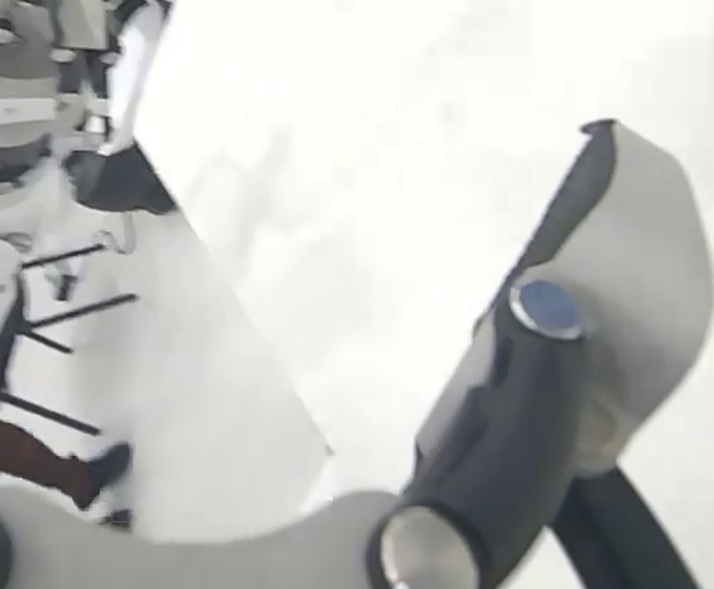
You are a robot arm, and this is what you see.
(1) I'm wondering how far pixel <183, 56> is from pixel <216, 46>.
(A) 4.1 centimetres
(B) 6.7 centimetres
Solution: B
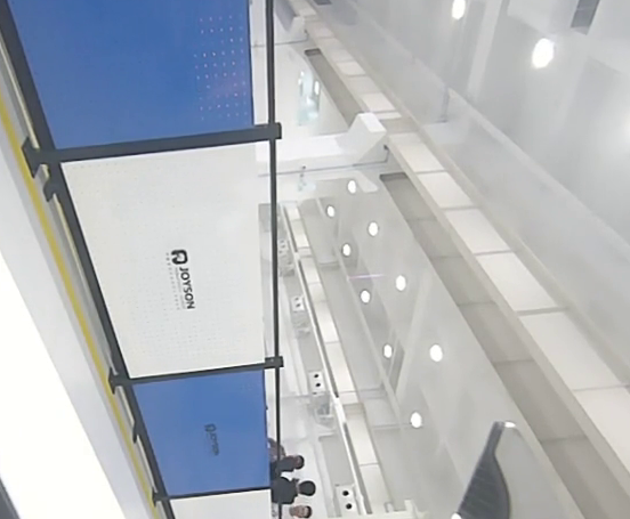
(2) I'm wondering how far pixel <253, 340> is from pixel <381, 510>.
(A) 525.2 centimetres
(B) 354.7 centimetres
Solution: B
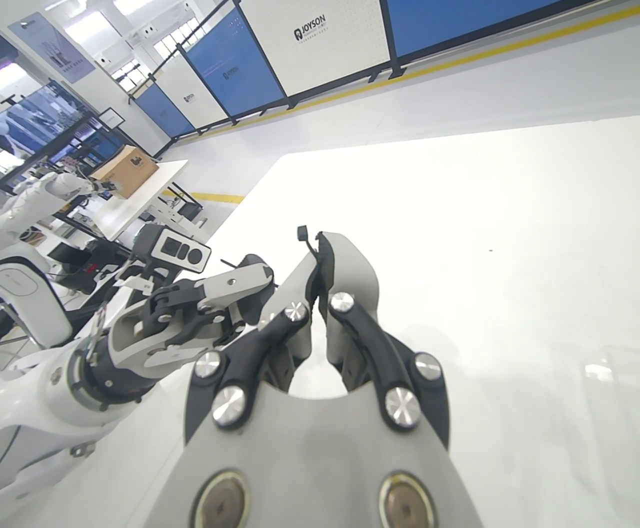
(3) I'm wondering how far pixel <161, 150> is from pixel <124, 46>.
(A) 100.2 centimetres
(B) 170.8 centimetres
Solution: B
